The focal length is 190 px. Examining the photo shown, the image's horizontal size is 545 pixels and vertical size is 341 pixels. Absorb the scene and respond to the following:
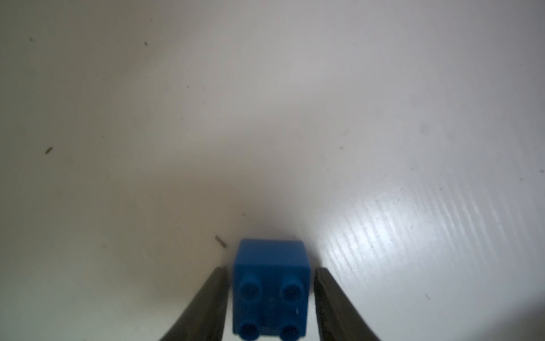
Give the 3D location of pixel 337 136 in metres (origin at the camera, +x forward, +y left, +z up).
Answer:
(0.082, -0.029, 0.013)

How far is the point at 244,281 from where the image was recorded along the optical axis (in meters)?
0.07

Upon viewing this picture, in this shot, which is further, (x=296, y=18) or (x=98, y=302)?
(x=98, y=302)

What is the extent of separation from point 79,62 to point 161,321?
0.12 meters

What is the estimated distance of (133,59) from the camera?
7.9 centimetres

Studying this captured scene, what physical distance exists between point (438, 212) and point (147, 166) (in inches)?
5.27

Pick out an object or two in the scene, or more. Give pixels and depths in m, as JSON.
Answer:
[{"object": "dark blue brick", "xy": [271, 289], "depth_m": 0.076}]

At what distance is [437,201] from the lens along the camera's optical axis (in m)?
0.09

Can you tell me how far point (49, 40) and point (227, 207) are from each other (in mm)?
98

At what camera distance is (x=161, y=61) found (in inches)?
3.12

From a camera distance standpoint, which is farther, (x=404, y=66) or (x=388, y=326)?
(x=388, y=326)

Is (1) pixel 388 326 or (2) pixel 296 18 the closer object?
(2) pixel 296 18

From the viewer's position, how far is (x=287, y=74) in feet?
0.26

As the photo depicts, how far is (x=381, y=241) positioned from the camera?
0.09m

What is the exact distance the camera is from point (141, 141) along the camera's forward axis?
0.08 m

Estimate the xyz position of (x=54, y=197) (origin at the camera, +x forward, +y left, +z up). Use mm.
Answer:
(88, 101, -12)

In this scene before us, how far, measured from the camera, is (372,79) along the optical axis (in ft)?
0.26

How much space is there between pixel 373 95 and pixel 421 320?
0.352 ft
